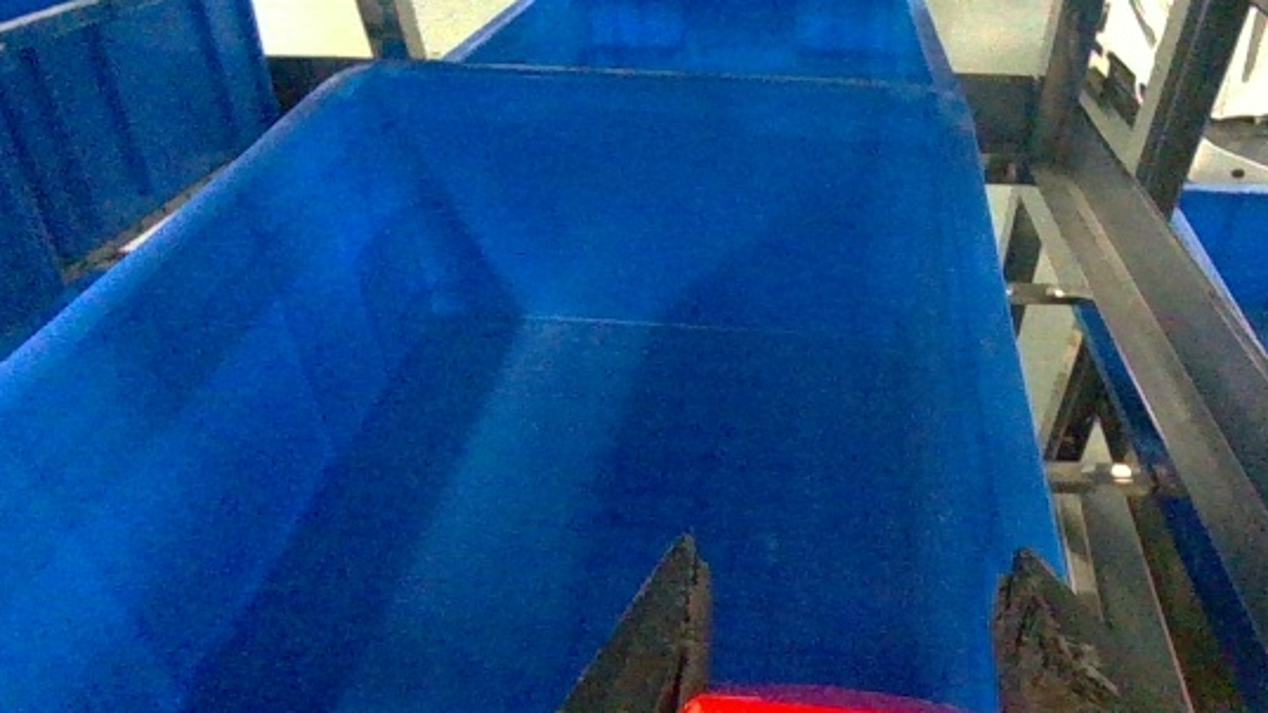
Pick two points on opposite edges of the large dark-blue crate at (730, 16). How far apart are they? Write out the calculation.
Physical span ≈ 32.6 cm
Edges: (513, 6), (931, 27)
Span in the image = √((931 − 513)² + (27 − 6)²) = 419 px
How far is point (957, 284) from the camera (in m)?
0.379
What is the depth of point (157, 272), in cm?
35.0
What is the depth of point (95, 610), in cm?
32.9
